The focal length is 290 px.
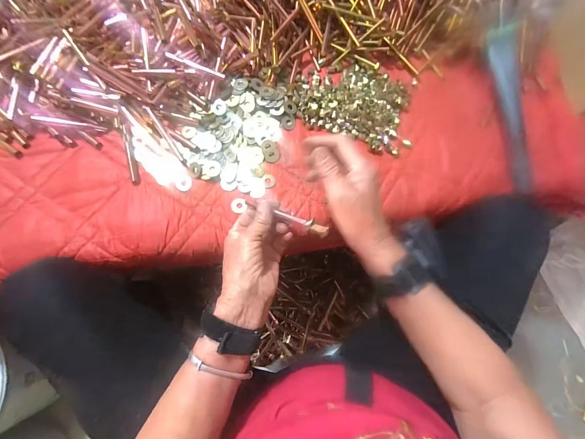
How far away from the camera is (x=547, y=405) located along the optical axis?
76.5 cm

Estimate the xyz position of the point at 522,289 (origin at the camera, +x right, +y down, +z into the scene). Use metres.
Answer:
(0.288, 0.087, 0.361)

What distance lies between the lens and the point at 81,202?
15.67 inches

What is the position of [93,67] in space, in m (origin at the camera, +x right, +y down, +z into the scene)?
(-0.272, -0.207, 0.394)

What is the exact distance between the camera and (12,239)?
1.247ft

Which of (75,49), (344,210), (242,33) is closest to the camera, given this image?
(344,210)

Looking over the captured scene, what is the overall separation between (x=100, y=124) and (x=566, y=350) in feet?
4.004

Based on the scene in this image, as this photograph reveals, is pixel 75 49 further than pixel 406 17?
No

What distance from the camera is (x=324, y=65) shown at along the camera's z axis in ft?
1.551

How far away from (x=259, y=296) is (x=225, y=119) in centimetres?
26.7

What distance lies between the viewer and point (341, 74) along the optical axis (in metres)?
0.460

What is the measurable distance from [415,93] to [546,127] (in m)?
0.213

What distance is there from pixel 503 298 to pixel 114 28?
667 mm

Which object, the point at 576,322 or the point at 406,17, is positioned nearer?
the point at 406,17

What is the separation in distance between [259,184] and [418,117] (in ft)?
0.899

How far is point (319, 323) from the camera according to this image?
25.98 inches

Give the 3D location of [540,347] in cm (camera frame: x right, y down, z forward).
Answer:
(68.9, 35.6, 80.3)

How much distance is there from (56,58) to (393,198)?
1.658 feet

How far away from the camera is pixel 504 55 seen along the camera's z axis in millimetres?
405

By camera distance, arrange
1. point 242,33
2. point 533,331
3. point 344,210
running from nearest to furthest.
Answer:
point 344,210 → point 242,33 → point 533,331

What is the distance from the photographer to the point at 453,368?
28.6 centimetres

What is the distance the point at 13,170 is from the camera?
397 mm

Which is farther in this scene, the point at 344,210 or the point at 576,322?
the point at 576,322
